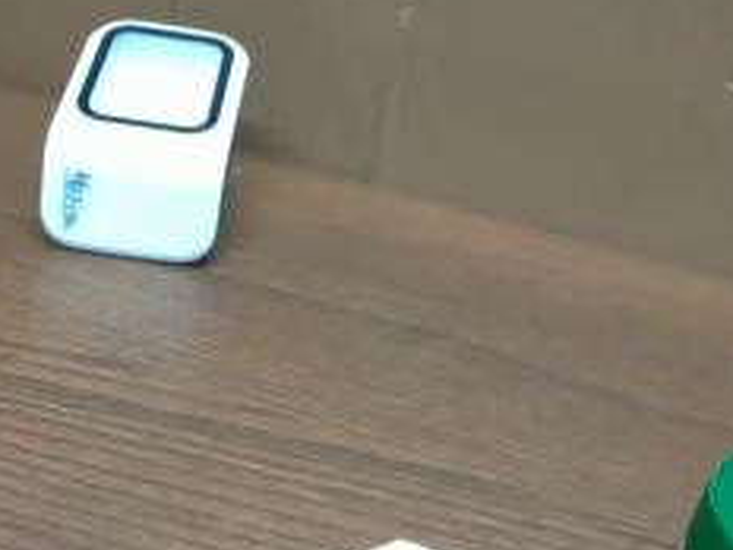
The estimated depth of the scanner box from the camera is 502 mm.
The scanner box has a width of 90 mm.
